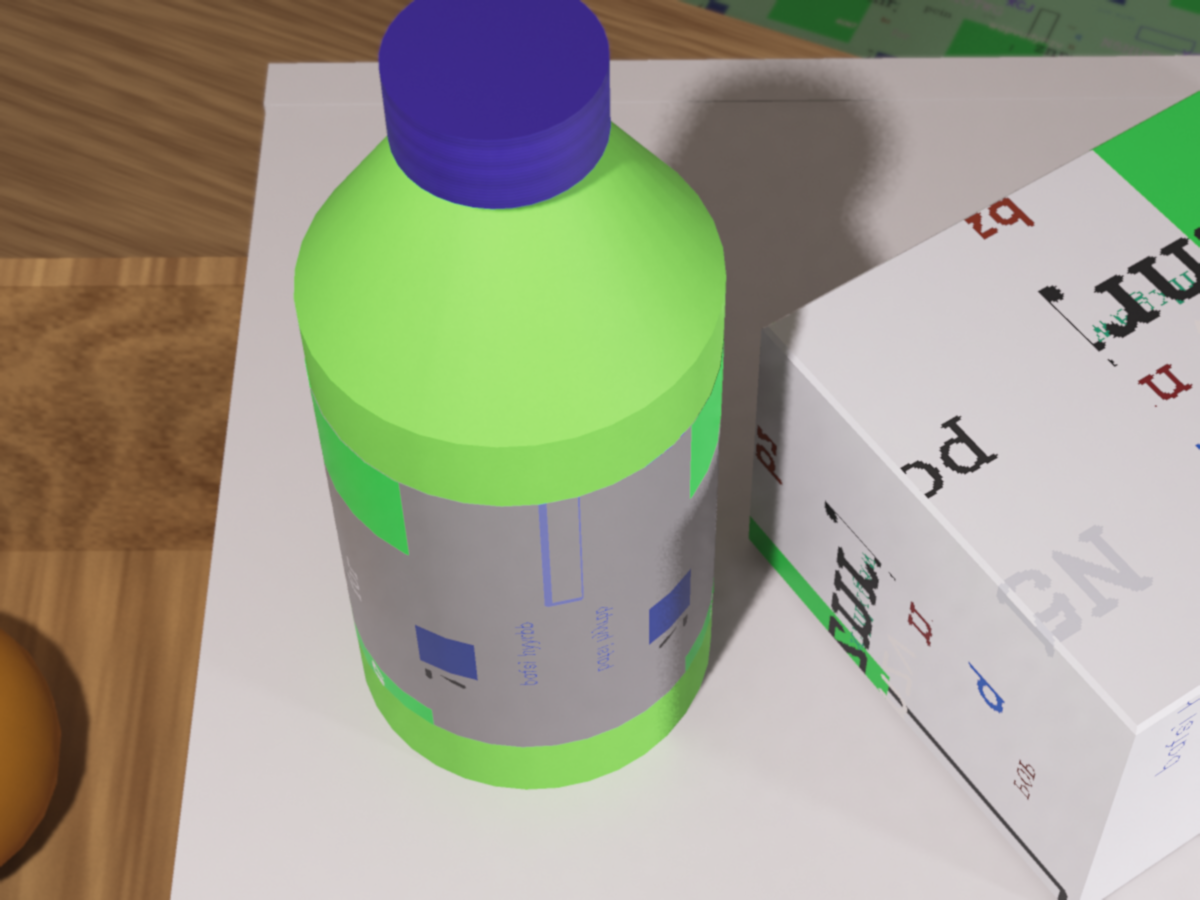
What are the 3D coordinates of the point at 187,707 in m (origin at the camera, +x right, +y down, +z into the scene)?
(-0.101, 0.063, 0.579)

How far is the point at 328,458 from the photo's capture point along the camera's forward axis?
355 mm

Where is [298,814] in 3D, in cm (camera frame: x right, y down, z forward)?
(-5.1, 6.2, 40.0)

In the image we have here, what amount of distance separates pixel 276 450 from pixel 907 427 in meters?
0.133

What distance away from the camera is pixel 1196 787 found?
0.374m

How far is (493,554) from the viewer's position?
1.129 ft

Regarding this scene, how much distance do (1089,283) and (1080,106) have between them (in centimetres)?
12.0

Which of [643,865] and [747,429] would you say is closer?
[643,865]

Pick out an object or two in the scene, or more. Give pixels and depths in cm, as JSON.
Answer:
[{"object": "bottle", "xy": [518, 401], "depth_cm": 32.0}]

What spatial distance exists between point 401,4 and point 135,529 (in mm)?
413

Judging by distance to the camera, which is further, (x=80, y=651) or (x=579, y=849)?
(x=80, y=651)

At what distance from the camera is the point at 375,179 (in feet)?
1.061

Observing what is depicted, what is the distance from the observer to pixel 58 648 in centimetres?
59.0

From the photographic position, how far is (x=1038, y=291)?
15.15 inches

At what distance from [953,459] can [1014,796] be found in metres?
0.059

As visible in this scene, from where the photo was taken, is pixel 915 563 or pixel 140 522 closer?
pixel 915 563

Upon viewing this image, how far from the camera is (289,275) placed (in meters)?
0.471

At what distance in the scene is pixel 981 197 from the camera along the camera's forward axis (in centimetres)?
48.0
